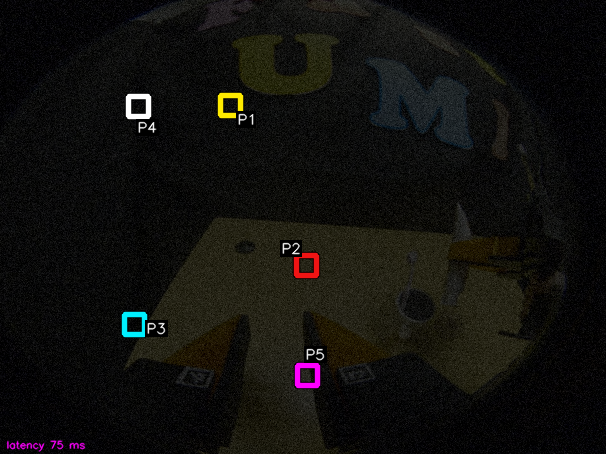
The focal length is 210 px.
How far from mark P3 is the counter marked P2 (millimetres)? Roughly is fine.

~883 millimeters.

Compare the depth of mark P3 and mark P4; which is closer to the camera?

Mark P4.

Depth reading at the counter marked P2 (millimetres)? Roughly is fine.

~519 millimeters.

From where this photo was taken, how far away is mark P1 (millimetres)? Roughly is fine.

~520 millimeters.

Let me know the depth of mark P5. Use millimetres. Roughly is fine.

~257 millimeters.

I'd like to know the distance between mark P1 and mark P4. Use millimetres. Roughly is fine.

~440 millimeters.

